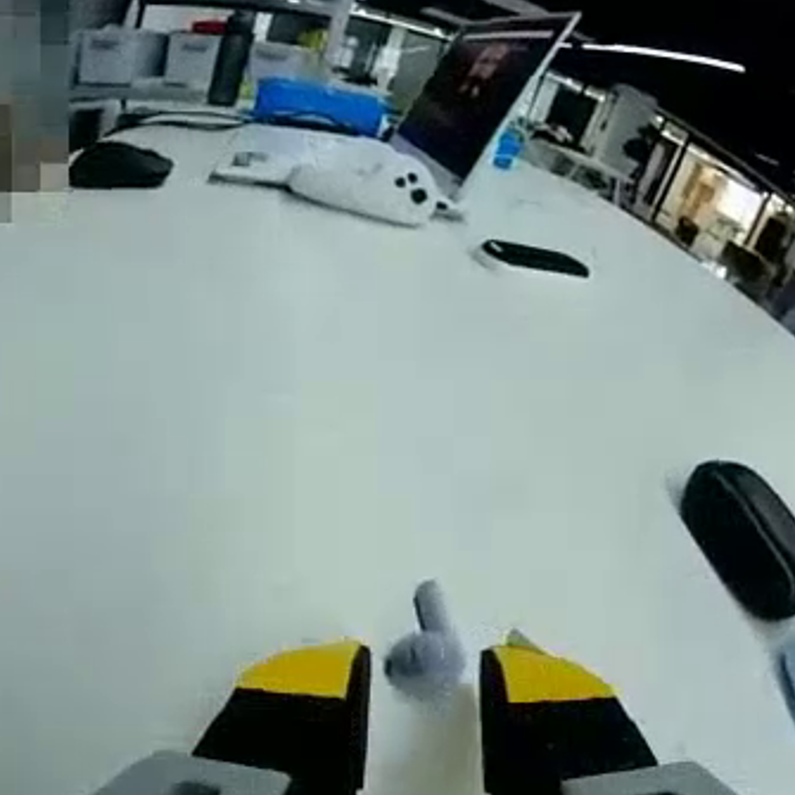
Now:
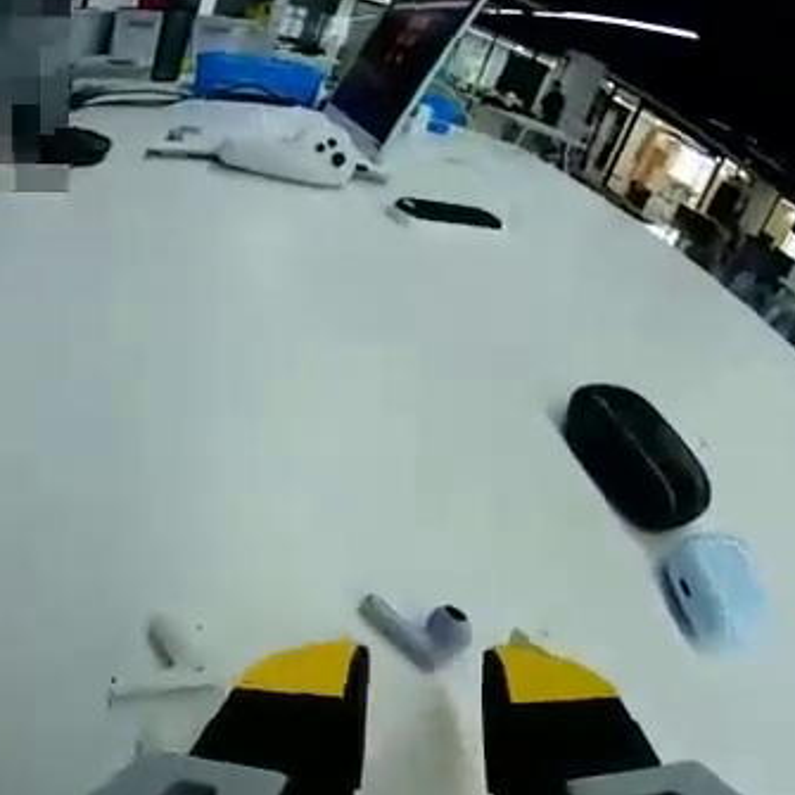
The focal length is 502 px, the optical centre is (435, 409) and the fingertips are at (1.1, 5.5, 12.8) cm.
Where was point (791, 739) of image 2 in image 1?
out of view
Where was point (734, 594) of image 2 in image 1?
out of view
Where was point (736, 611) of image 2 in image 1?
out of view
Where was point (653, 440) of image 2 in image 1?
[775, 524]
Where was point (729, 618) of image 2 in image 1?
out of view
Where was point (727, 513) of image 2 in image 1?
out of view
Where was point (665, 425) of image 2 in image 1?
[782, 507]
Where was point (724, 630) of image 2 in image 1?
out of view
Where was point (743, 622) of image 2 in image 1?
out of view
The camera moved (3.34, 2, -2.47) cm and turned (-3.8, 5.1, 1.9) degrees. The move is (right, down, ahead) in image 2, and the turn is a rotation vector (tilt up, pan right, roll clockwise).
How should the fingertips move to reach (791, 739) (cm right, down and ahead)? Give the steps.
Match in image 1: out of view, so can't triangulate
Estimated depth ≈ 13.9 cm
Right of the camera ≈ 15.4 cm
Down from the camera ≈ 14.3 cm
From the fingertips = (right, down, depth) - fingertips = (15.4, 14.3, 13.9) - (1.1, 5.5, 12.8) = (14.3, 8.8, 1.1) cm
Is that point where the fingertips would close? no
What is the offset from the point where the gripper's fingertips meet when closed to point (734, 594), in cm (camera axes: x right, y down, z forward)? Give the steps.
Match in image 1: out of view, so can't triangulate
Estimated depth ≈ 17.3 cm
Right of the camera ≈ 12.5 cm
Down from the camera ≈ 7.8 cm
From the fingertips = (right, down, depth) - fingertips = (12.5, 7.8, 17.3) - (1.1, 5.5, 12.8) = (11.4, 2.3, 4.5) cm
Is that point where the fingertips would close? no
